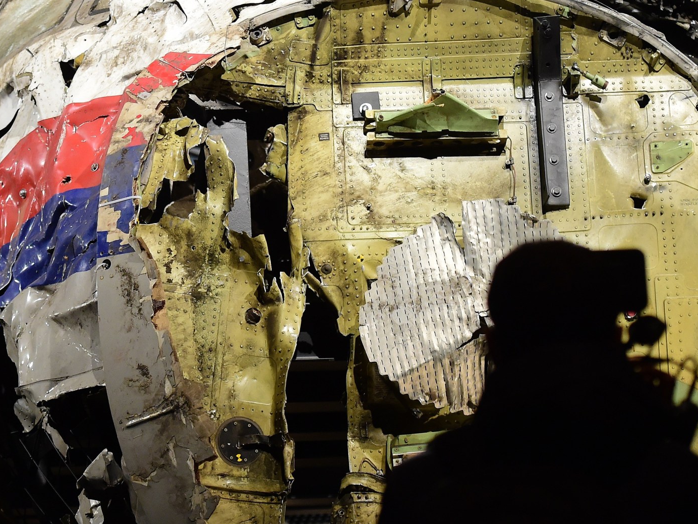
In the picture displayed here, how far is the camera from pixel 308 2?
4128 millimetres

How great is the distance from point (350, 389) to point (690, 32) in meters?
2.51

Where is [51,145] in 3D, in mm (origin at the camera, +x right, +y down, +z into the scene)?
(-1337, -521, 4058)

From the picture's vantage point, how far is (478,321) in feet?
12.2

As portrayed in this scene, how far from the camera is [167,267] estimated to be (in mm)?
3674

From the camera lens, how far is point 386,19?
163 inches

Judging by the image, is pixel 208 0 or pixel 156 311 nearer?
pixel 156 311

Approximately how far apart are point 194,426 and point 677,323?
6.95ft

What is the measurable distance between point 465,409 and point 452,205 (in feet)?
2.89

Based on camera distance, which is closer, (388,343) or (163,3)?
(388,343)

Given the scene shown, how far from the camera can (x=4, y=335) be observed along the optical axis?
380cm

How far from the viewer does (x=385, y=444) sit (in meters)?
3.82

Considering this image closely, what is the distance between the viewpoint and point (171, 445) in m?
3.55

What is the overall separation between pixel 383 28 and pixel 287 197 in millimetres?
880

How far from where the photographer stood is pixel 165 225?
146 inches

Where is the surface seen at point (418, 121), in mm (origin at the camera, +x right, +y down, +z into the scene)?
(301, -609, 3964)

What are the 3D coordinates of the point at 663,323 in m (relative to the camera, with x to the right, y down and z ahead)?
(1.36, 0.27, 3.91)

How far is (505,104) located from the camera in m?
4.11

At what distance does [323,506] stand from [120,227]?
140 inches

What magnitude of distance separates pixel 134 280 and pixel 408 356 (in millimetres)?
1150
